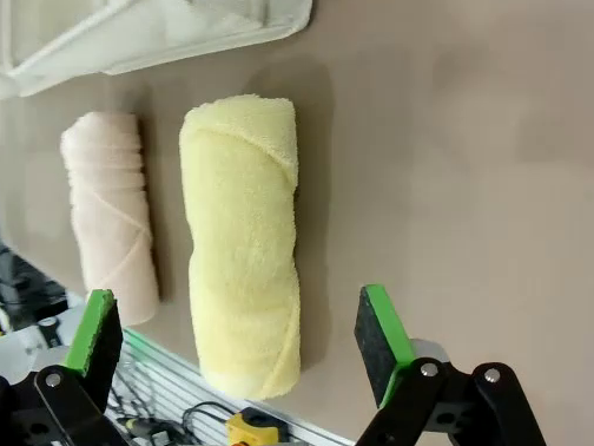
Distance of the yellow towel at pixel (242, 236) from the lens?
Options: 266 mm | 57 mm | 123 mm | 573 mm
266 mm
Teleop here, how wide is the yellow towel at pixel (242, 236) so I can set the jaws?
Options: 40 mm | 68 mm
68 mm
